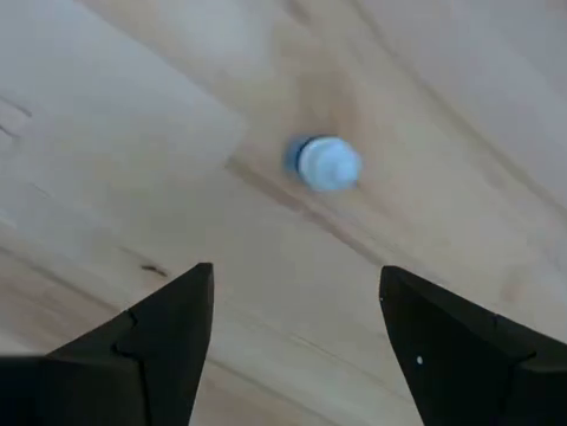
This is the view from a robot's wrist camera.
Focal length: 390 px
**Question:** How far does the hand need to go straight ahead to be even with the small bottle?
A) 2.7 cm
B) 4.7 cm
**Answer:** B

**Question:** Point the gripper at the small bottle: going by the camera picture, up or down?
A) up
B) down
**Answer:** A

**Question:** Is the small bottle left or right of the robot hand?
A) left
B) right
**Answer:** B

